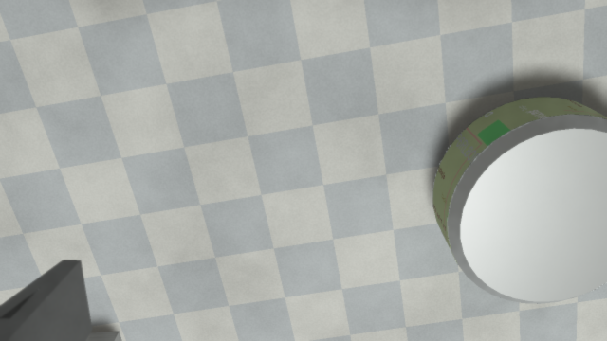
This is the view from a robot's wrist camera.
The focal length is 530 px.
The gap between the jaw tips and the can is about 13 centimeters.
Expressed in the hand's own frame, the displacement to the point at <64, 70> is 12 centimeters left, 2 centimeters up and 13 centimeters forward.
The TCP must translate sideways to align with the point at <68, 136>, by 12 centimeters left.
